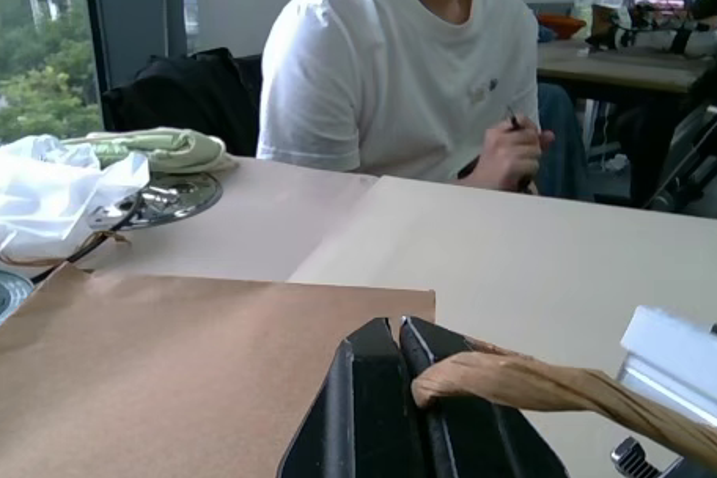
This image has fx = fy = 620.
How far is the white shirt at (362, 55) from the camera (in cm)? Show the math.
Actual span ≈ 38.6 cm
Opposite edges: (265, 46), (535, 71)
Span in the image = √((535 - 265)² + (71 - 46)²) = 271 px
Distance = focal length · actual span / span in the image = 620 · 38.6 / 271 = 88.3 cm
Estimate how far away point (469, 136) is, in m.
0.884
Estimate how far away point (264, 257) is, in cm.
49.6
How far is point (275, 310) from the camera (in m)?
0.195
